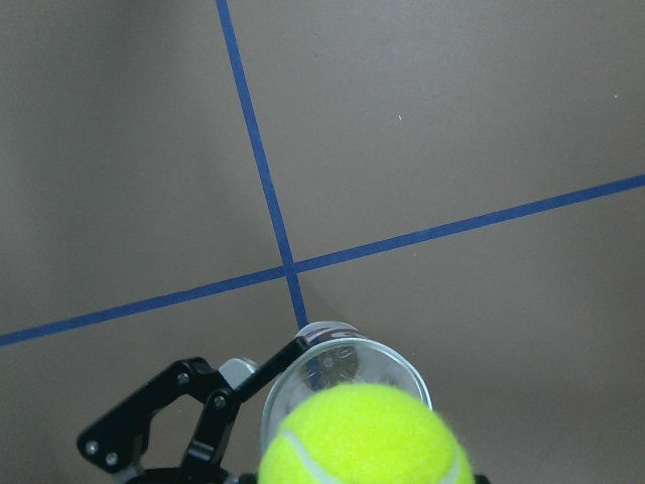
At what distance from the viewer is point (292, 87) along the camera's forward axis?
433 mm

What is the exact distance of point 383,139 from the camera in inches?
16.83

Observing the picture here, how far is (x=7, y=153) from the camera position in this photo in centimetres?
43.8

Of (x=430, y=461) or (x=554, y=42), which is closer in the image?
(x=430, y=461)

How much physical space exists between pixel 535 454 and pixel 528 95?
32.2 cm

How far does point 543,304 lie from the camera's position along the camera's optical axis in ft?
1.363

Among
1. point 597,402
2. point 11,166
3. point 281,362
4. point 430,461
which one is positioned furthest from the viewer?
point 11,166

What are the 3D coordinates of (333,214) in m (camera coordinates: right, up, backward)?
(0.009, 0.024, -0.426)

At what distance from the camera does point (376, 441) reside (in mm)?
144

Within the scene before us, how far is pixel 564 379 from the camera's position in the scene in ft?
1.350

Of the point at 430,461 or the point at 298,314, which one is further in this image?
the point at 298,314

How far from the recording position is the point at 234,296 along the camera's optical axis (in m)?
0.425

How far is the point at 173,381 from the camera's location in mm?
216

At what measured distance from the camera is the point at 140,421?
0.205 meters

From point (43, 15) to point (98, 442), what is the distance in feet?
1.398

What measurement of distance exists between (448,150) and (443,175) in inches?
0.93

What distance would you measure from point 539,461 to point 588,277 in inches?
6.61

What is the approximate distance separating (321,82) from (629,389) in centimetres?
39.0

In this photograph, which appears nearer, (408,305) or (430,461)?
(430,461)

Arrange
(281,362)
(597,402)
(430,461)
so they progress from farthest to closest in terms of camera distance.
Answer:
(597,402), (281,362), (430,461)

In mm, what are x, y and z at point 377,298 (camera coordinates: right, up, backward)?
(49, -53, -420)

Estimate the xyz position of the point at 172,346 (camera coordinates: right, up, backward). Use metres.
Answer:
(-0.137, -0.097, -0.424)

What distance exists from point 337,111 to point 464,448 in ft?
1.063
